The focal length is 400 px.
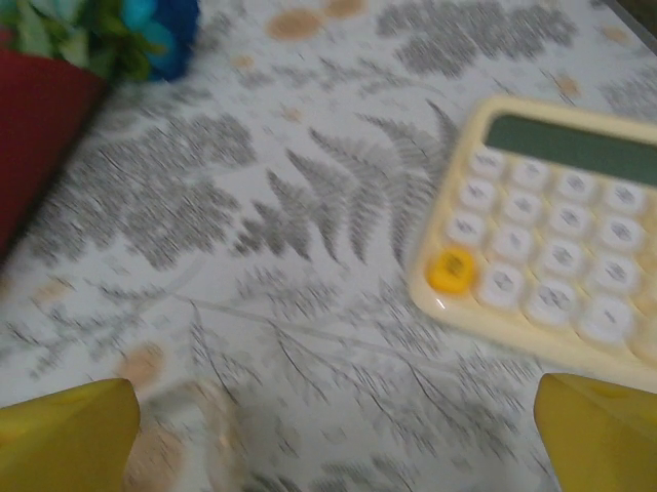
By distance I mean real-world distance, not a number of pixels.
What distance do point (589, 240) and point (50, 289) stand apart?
0.245 metres

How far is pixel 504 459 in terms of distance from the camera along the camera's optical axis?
0.471 feet

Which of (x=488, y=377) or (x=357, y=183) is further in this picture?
(x=357, y=183)

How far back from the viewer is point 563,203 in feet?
0.547

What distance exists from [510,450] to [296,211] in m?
0.139

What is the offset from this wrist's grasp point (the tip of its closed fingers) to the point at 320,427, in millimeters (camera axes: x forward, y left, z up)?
(61, 5, -35)

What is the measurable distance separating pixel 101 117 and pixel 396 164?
0.635ft

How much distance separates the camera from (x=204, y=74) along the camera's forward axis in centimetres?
27.1

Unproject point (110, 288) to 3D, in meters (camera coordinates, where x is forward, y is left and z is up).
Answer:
(0.193, 0.108, -0.021)

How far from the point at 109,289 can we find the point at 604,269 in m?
0.215

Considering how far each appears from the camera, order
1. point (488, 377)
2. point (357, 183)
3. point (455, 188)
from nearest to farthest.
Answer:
point (488, 377) → point (455, 188) → point (357, 183)

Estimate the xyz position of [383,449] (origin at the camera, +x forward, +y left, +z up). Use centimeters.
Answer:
(14.9, -1.9, -7.6)

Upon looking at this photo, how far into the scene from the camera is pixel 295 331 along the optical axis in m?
0.175

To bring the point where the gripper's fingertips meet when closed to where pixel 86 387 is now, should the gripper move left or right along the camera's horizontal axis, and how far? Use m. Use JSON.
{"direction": "left", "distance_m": 0.054}

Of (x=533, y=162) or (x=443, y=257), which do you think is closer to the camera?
(x=443, y=257)

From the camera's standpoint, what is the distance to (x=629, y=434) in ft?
0.217

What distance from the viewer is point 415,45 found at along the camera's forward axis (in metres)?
0.268

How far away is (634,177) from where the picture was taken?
0.170 metres

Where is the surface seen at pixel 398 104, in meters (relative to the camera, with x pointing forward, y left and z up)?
(0.240, -0.040, 0.085)

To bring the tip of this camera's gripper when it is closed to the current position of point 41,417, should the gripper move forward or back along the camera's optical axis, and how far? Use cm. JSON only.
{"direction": "back", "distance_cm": 2.0}

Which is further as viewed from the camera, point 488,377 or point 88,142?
point 88,142

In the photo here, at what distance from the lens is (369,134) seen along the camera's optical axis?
0.754 ft

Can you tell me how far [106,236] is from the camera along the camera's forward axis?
0.687 feet

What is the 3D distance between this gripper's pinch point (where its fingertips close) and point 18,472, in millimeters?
59

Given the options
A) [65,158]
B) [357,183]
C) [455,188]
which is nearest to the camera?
[455,188]

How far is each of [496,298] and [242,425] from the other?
0.360 feet
